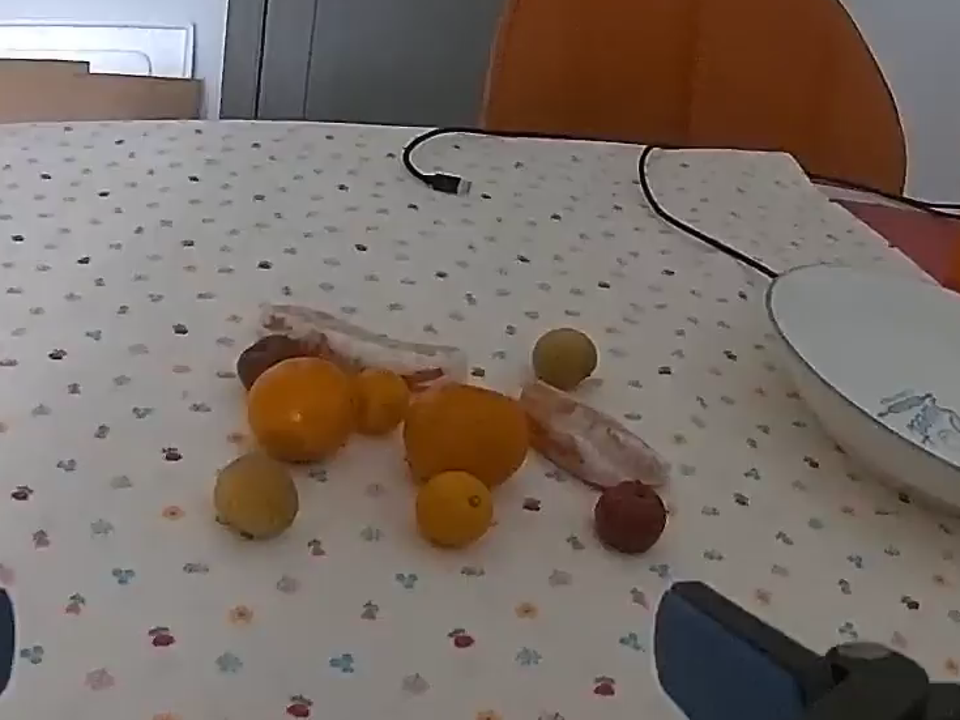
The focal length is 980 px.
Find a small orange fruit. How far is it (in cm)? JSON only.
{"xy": [455, 426], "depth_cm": 33.0}
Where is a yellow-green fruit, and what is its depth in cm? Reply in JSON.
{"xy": [252, 498], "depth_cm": 30.7}
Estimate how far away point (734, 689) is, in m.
0.110
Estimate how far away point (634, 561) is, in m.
0.321
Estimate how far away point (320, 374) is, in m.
0.345
